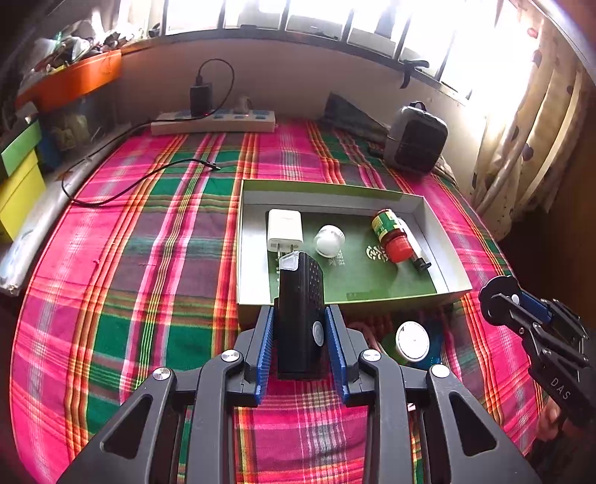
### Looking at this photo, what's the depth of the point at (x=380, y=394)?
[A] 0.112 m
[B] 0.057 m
B

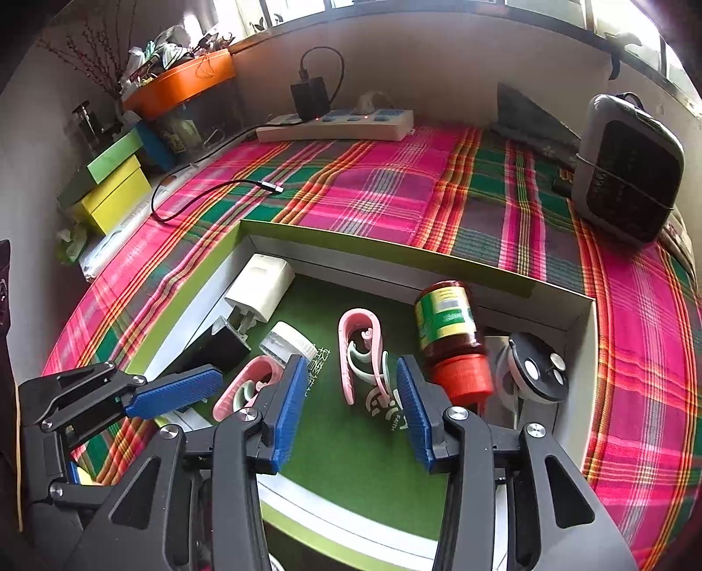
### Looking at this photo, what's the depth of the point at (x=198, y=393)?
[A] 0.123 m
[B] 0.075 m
A

